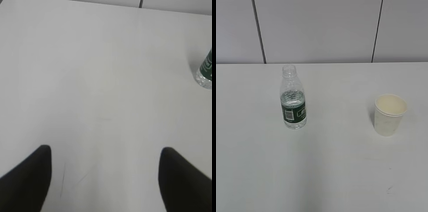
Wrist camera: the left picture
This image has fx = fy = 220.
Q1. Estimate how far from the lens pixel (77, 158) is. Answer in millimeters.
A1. 356 millimeters

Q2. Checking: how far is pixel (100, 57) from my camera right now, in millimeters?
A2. 509 millimeters

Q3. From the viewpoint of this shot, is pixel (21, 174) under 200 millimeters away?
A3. yep

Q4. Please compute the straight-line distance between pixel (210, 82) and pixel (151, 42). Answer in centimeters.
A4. 18.2 centimeters

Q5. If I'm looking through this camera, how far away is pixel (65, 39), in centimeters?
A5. 53.7 centimeters

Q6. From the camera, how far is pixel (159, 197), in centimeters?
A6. 33.3 centimeters

